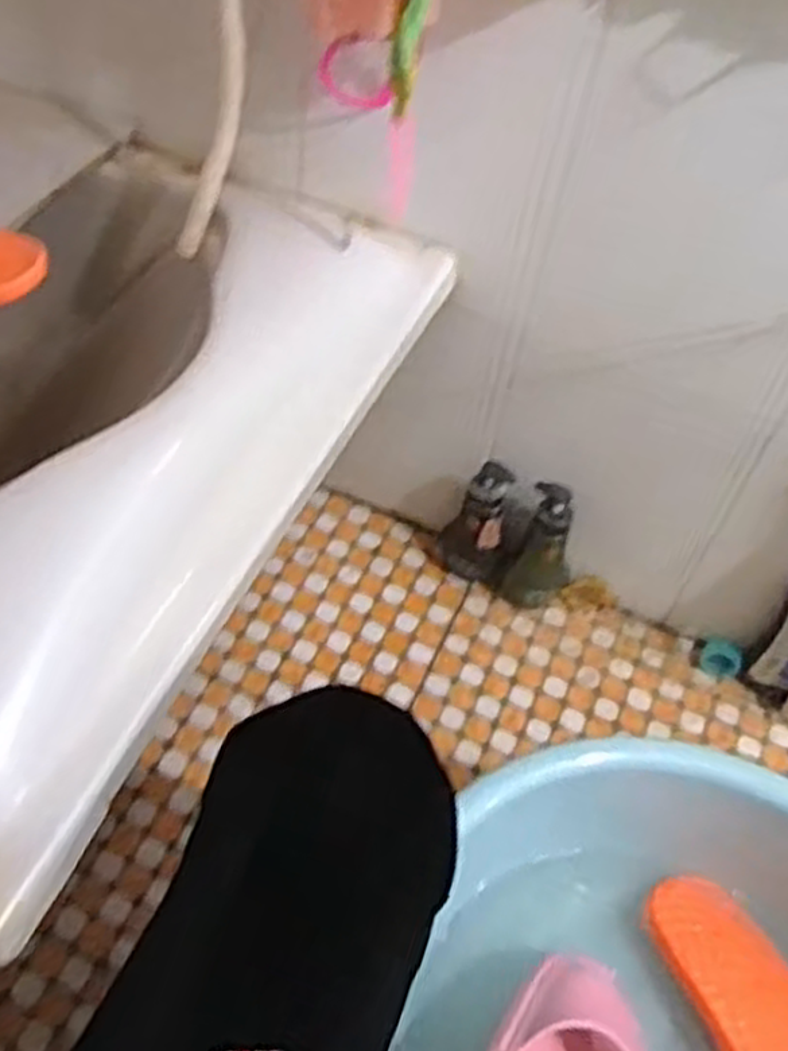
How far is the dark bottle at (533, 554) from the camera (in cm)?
113.1
